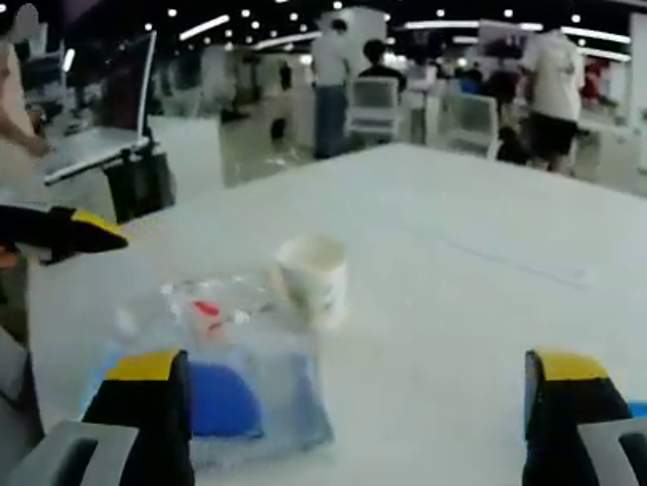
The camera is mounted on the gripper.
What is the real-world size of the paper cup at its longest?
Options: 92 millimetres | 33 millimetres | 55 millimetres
92 millimetres
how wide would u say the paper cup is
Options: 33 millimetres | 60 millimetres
60 millimetres
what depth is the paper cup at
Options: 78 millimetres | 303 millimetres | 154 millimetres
303 millimetres
